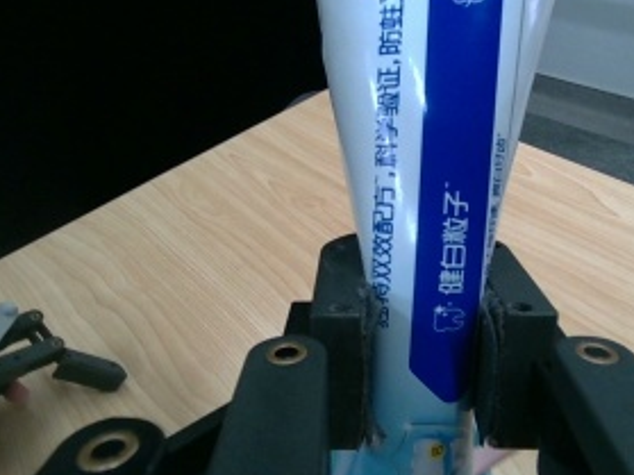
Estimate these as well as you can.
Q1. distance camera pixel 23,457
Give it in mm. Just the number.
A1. 324

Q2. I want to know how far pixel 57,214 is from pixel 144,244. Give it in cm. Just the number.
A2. 32.8

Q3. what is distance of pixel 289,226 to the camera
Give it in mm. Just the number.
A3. 441

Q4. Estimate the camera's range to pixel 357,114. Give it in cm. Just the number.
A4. 7.5

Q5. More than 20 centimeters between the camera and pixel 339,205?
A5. yep

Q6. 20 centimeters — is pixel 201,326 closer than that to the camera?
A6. nope

